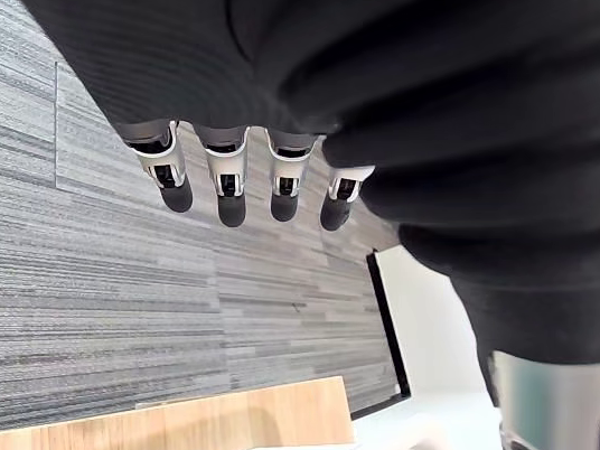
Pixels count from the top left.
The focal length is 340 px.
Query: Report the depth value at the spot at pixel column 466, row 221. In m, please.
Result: 0.063
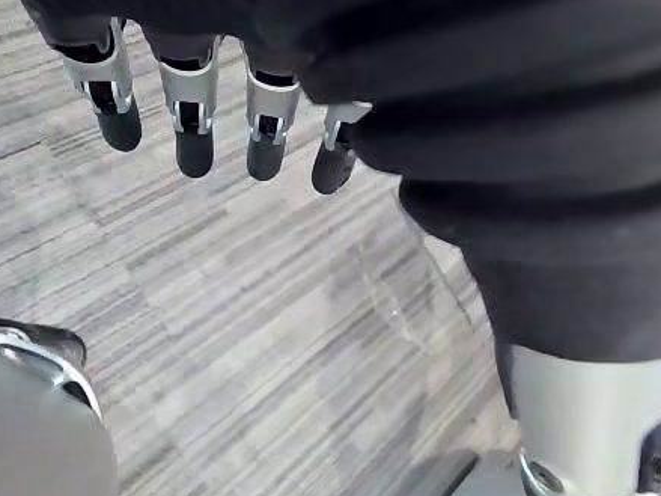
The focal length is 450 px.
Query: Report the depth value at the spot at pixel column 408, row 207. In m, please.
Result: 0.070
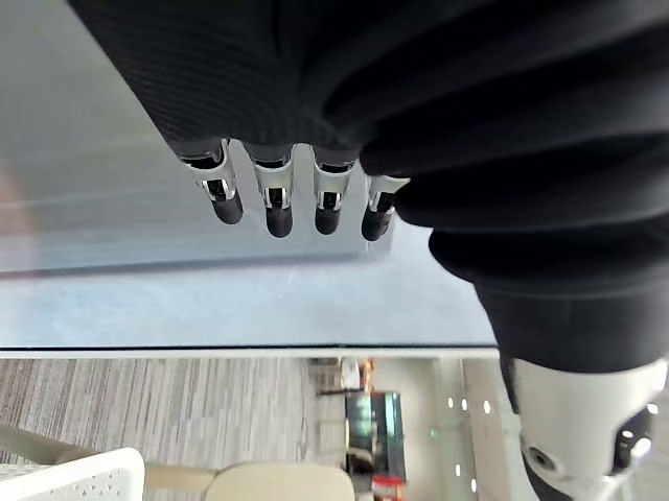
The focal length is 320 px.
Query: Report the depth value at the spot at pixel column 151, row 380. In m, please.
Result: 1.056
